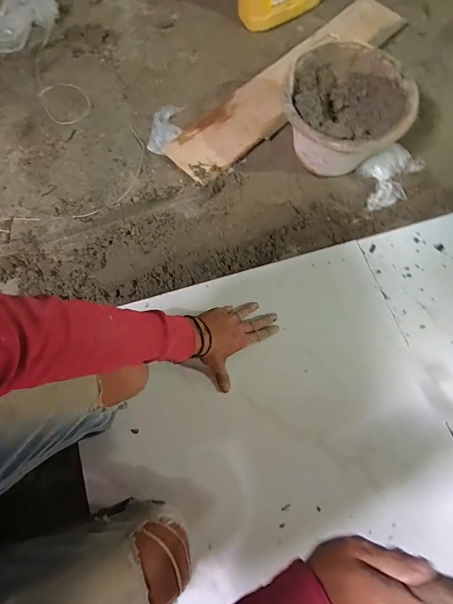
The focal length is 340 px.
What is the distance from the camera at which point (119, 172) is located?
75.7cm

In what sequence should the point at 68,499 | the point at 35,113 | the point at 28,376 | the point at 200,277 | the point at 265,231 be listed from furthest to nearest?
the point at 35,113
the point at 265,231
the point at 200,277
the point at 68,499
the point at 28,376

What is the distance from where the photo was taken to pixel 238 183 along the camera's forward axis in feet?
2.51

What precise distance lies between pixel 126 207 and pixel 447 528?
82.8 centimetres

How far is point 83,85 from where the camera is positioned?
83.9 centimetres

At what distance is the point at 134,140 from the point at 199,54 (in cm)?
33.0

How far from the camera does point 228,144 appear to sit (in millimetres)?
788

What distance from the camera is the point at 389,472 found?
536 mm

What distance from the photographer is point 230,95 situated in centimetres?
84.1

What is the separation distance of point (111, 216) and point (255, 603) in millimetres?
677

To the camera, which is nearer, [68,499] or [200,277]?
[68,499]

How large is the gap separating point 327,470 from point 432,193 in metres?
0.63

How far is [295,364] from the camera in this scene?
0.60m

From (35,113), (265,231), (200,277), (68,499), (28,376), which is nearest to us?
(28,376)

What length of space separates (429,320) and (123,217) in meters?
0.66

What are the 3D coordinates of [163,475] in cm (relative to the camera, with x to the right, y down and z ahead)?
(-10.0, 27.8, 53.8)

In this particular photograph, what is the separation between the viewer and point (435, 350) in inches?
24.46

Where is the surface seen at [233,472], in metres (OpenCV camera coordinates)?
(0.012, 0.278, 0.548)

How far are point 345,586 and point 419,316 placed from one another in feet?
1.58

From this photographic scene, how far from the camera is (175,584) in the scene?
39.7 centimetres

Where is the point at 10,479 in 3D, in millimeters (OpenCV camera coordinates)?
(-277, 228, 431)
